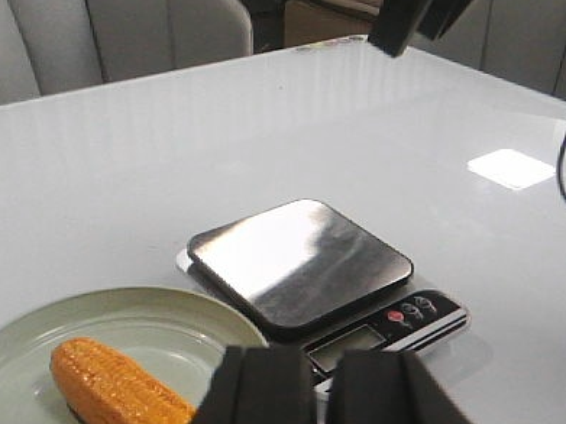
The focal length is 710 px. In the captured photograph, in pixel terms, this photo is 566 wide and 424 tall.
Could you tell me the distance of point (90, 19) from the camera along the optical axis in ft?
4.13

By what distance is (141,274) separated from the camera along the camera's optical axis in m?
0.59

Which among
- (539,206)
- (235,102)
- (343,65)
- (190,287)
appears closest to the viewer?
(190,287)

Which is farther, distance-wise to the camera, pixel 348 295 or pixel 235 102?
pixel 235 102

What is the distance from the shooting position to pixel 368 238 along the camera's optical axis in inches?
22.71

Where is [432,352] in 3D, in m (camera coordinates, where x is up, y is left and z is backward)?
(-0.103, -0.109, -0.513)

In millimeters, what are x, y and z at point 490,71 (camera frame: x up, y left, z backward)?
(241, -355, -1210)

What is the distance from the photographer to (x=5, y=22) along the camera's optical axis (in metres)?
1.14

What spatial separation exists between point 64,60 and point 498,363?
96.4cm

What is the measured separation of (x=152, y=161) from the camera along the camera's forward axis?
2.558 feet

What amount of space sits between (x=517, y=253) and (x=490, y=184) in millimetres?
134

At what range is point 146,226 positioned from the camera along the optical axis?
2.166ft

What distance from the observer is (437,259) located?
61.9 centimetres

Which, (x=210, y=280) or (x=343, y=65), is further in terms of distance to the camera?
(x=343, y=65)

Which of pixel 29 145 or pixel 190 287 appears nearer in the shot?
pixel 190 287

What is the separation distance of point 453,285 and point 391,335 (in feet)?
0.38

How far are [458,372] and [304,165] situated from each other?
341 mm

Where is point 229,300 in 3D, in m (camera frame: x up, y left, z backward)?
(-0.065, 0.039, -0.520)

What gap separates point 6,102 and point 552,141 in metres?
0.80

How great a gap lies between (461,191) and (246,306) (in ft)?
1.06

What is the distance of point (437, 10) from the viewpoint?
0.41 metres

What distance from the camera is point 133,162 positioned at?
77.5 centimetres

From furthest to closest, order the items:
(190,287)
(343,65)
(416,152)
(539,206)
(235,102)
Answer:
(343,65), (235,102), (416,152), (539,206), (190,287)
